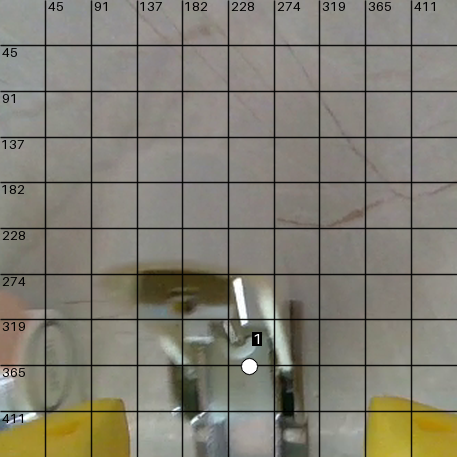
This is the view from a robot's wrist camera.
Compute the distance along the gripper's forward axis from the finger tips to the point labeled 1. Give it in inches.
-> 0.7 inches
